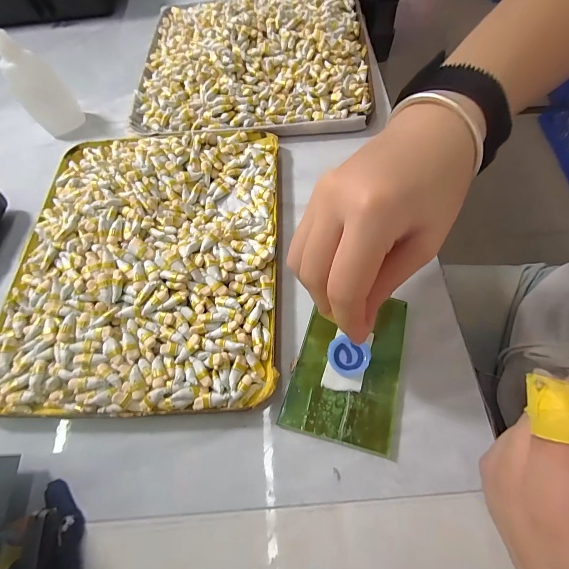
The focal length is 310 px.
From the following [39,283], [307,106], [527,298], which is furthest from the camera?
[527,298]

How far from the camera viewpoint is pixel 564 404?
9.2 cm

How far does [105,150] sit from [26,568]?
311mm

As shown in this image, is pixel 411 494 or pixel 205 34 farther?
pixel 205 34

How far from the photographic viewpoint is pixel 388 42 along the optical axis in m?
1.515

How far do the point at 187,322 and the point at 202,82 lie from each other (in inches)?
9.65

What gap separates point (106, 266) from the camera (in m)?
0.224

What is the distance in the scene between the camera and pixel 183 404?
0.623 feet

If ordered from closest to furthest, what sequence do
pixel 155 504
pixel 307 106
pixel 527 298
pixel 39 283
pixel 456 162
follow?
pixel 456 162 → pixel 155 504 → pixel 39 283 → pixel 307 106 → pixel 527 298

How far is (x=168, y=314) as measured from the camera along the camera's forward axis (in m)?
0.209

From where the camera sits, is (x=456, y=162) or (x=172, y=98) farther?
(x=172, y=98)

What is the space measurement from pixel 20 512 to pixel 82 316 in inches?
4.62

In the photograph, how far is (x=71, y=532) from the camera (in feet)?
0.569

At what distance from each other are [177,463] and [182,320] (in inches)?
3.48

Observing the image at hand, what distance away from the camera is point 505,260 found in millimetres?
1099

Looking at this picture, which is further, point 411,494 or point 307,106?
point 307,106

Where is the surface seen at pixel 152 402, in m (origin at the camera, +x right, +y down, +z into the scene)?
(-0.081, 0.074, 0.192)

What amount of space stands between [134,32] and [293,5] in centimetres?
20.4

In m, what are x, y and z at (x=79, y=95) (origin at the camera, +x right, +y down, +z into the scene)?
(-0.229, -0.210, 0.371)

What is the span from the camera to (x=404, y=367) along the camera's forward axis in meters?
0.202

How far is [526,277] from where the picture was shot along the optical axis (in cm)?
39.9

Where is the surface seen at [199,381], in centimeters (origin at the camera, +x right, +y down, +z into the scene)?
(-5.3, 6.2, 19.5)

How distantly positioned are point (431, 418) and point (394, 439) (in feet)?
0.091
